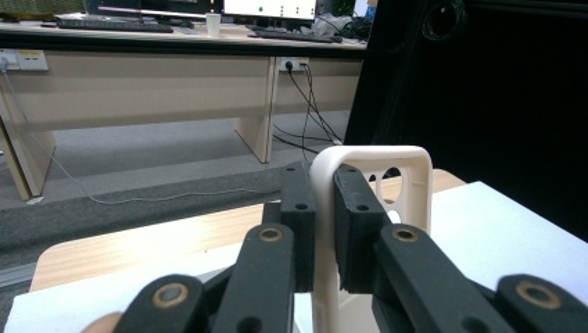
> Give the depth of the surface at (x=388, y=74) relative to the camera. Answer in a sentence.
Seen from the camera, the surface at (x=388, y=74) lies at a depth of 1.42 meters.
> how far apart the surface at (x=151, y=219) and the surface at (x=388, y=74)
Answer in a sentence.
The distance from the surface at (x=151, y=219) to the surface at (x=388, y=74) is 1.28 meters.
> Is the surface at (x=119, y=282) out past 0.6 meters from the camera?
no
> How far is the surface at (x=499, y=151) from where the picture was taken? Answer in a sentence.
The estimated depth of the surface at (x=499, y=151) from the camera is 1.11 meters.
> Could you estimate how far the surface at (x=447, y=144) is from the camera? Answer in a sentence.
The distance between the lens and the surface at (x=447, y=144) is 1.30 meters.
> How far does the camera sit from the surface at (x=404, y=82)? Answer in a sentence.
Looking through the camera, the surface at (x=404, y=82) is about 1.38 meters away.
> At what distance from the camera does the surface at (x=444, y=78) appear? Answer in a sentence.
By my estimate, the surface at (x=444, y=78) is 1.26 meters from the camera.
